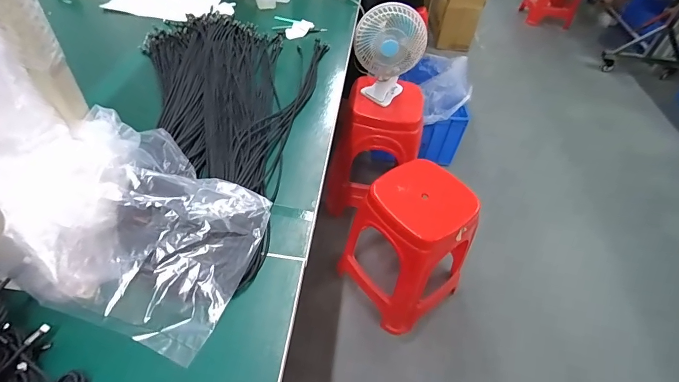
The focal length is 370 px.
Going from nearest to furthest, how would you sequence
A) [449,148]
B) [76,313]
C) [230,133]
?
[76,313], [230,133], [449,148]

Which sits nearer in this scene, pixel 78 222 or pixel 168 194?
pixel 78 222

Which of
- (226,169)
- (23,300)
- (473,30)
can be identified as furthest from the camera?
(473,30)

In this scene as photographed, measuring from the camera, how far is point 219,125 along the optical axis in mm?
676

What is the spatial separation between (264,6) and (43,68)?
823 millimetres

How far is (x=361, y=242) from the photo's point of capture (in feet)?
4.809

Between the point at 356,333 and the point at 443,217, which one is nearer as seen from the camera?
the point at 443,217

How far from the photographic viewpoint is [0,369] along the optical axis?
386mm

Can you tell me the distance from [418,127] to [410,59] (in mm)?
229

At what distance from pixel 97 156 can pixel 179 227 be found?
134mm

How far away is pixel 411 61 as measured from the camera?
1.163 metres

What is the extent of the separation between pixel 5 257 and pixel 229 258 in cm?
24.2

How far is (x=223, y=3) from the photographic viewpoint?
1.110 m

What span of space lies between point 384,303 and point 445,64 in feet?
4.110

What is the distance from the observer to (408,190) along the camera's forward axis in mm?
1076

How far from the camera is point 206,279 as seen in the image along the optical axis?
1.539ft

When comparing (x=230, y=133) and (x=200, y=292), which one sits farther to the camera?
(x=230, y=133)

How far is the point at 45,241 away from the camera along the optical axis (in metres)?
0.399

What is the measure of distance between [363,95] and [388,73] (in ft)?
0.377

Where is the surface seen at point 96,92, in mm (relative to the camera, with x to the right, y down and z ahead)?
(-513, -208, 771)

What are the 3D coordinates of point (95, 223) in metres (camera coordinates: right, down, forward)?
(-0.298, 0.039, 0.444)

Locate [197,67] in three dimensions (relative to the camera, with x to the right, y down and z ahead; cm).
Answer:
(-31.1, -27.3, 80.4)

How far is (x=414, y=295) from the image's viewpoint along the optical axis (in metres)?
1.130
